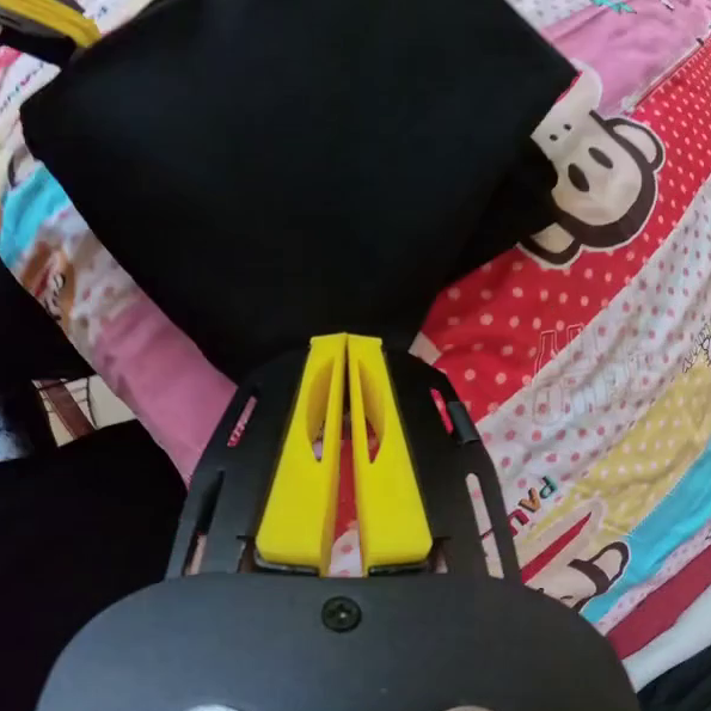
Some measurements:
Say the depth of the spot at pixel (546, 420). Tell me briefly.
From the viewpoint of this photo, the spot at pixel (546, 420) is 18.8 centimetres away.
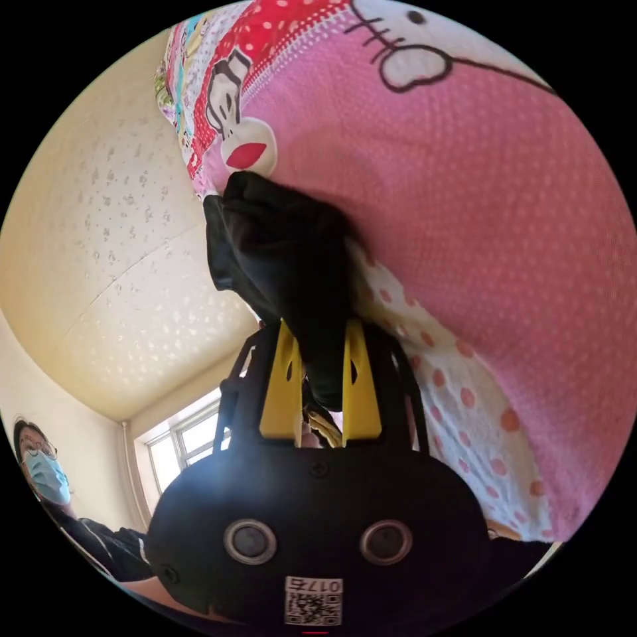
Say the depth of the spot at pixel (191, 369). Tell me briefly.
From the viewpoint of this photo, the spot at pixel (191, 369) is 157.0 centimetres away.
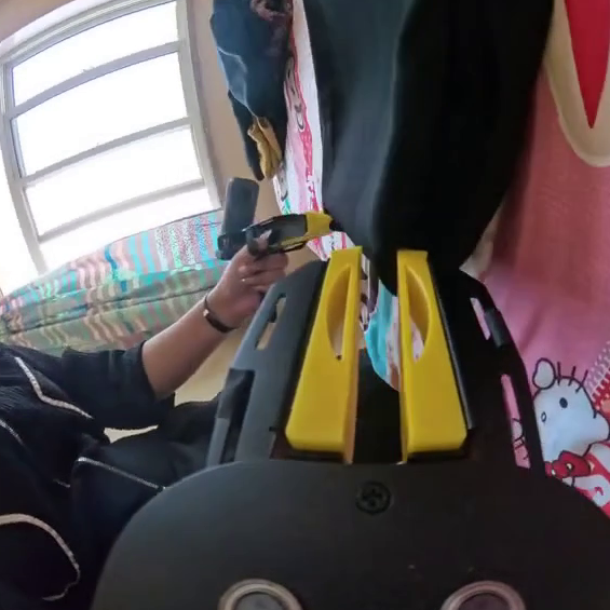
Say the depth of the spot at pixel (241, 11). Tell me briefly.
From the viewpoint of this photo, the spot at pixel (241, 11) is 33.5 centimetres away.
